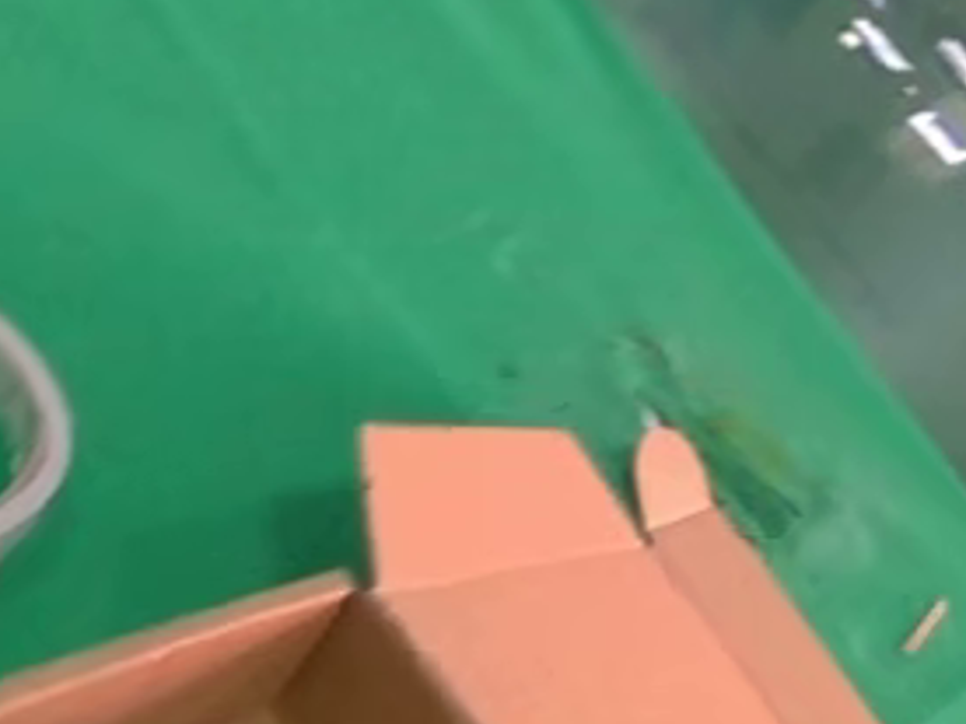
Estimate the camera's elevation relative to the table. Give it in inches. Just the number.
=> 11.3
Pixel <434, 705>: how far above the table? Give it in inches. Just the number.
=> 1.7
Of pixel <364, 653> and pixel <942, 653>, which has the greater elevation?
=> pixel <364, 653>
